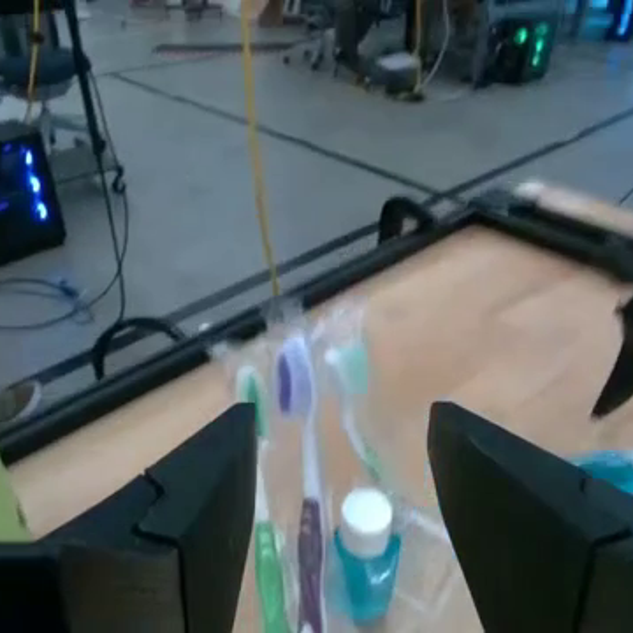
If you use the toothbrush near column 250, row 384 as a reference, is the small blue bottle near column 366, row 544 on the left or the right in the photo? Right
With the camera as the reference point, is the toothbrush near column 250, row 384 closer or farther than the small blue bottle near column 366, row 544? Farther
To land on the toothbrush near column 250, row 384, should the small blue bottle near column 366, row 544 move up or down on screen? Up
